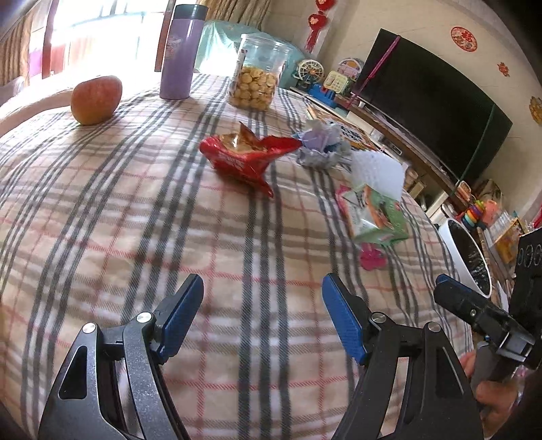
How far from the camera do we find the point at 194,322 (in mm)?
115

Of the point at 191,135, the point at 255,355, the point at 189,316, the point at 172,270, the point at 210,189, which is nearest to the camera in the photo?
the point at 189,316

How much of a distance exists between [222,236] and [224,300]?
0.051 meters

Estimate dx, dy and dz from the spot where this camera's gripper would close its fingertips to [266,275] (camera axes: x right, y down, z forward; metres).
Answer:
(0.005, 0.004, 0.021)

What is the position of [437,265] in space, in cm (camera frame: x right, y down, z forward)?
(26.2, 6.3, 22.0)

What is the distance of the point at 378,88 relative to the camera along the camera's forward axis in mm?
1167

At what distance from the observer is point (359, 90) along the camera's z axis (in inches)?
49.69

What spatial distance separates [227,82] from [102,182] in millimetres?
469

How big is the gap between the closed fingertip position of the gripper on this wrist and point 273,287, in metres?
0.023

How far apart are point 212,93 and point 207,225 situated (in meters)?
0.360

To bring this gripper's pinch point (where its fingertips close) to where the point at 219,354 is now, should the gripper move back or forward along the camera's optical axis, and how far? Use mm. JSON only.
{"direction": "back", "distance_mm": 24}

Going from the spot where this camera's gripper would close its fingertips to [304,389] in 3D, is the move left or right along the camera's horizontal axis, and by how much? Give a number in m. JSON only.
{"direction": "right", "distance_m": 0.029}

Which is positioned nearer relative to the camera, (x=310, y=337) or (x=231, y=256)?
(x=310, y=337)

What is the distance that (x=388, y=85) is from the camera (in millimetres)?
1094

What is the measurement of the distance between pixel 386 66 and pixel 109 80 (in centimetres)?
172.7

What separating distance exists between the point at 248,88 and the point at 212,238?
31.2 centimetres

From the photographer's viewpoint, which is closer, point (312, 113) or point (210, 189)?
point (210, 189)

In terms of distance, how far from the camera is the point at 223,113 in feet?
1.032

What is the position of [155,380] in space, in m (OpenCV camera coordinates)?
(-0.031, 0.047, 0.043)

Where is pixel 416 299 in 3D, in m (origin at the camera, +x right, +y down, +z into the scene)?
(0.173, 0.085, 0.172)

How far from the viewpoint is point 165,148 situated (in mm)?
201

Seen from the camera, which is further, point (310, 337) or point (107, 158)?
point (107, 158)

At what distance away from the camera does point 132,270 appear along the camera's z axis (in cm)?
12.0

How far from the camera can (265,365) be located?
109 millimetres

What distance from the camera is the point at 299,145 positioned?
0.172 meters

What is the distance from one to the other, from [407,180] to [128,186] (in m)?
1.546

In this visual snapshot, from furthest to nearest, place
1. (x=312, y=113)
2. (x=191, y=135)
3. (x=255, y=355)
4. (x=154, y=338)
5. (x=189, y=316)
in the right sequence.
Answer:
1. (x=312, y=113)
2. (x=191, y=135)
3. (x=255, y=355)
4. (x=189, y=316)
5. (x=154, y=338)
